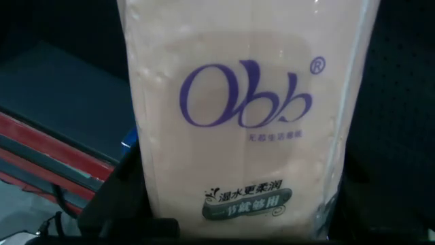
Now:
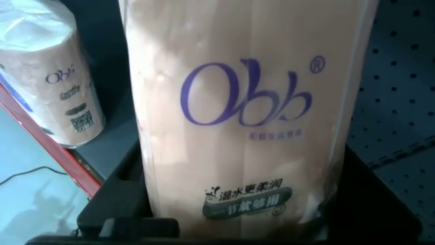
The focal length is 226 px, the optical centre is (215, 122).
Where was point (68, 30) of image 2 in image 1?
out of view
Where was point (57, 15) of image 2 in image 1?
out of view
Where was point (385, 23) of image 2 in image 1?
out of view
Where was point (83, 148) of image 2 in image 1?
out of view
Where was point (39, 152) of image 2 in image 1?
out of view
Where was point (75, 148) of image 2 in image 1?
out of view
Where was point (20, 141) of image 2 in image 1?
out of view
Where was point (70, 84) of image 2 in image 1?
out of view
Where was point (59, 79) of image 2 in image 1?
out of view
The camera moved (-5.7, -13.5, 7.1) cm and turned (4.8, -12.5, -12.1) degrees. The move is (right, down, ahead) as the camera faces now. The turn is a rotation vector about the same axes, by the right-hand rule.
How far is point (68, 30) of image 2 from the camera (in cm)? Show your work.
Same point in image 1: out of view, so can't triangulate
Estimated depth ≈ 21.4 cm
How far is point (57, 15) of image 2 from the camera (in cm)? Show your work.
Same point in image 1: out of view, so can't triangulate
Estimated depth ≈ 22.4 cm
